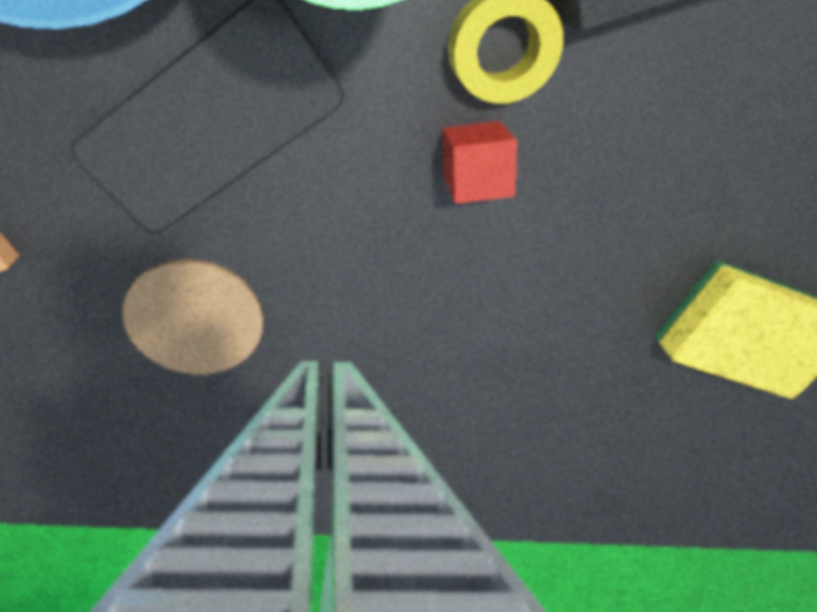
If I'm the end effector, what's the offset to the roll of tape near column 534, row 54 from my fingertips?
Right by 10.4 cm, up by 1.8 cm, forward by 22.1 cm

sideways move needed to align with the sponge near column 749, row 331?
Right by 26.7 cm

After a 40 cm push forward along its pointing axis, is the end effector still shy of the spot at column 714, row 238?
No

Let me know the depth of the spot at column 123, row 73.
31.0 cm

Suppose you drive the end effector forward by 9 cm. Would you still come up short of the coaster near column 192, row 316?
Yes

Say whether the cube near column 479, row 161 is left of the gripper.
No

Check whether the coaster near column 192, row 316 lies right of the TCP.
No

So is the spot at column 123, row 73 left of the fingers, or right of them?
Left

